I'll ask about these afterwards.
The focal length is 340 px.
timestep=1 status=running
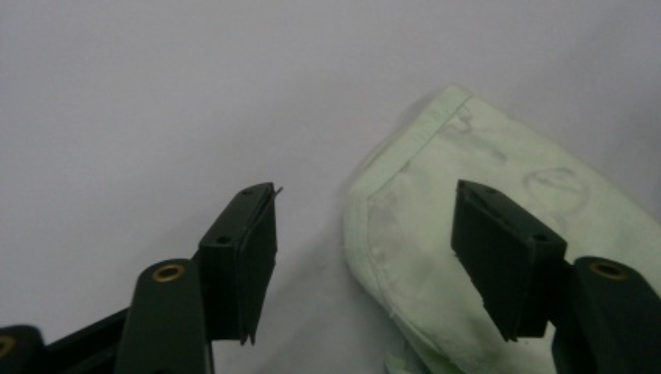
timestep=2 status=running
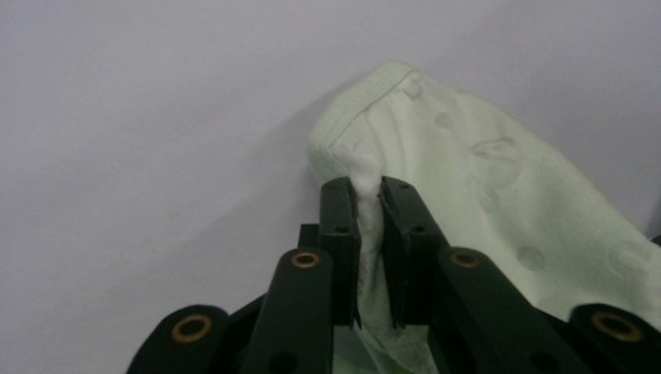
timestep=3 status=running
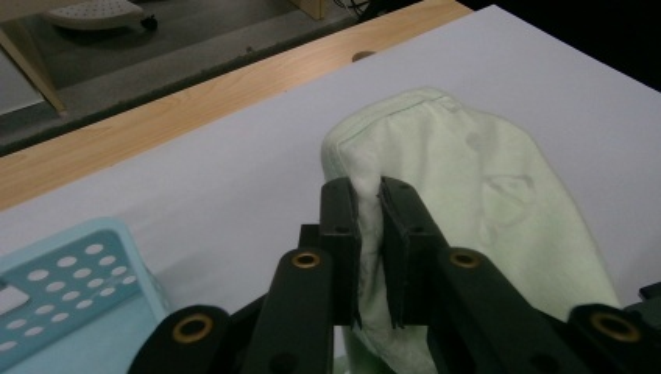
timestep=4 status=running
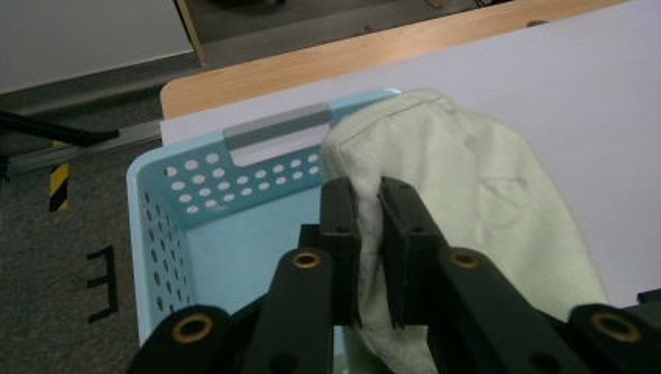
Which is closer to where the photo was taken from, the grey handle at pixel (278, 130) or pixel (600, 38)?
the grey handle at pixel (278, 130)
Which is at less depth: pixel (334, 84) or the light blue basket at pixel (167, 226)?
the light blue basket at pixel (167, 226)
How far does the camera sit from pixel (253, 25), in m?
1.506 m
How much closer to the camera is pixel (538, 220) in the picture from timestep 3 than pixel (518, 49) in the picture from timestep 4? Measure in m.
0.340 m
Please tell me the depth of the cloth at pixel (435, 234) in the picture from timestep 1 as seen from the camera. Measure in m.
0.117 m
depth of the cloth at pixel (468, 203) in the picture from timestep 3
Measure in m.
0.101 m
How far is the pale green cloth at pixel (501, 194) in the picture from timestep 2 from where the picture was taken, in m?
0.120 m
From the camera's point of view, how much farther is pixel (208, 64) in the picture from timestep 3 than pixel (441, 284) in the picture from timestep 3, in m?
1.295 m
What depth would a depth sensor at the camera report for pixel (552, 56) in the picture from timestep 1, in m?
0.204 m
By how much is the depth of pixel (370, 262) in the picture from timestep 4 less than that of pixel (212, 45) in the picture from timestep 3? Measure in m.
1.347 m
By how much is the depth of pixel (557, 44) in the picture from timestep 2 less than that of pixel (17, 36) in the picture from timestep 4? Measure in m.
0.826 m
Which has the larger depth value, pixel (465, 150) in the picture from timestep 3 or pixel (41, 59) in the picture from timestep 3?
pixel (41, 59) in the picture from timestep 3
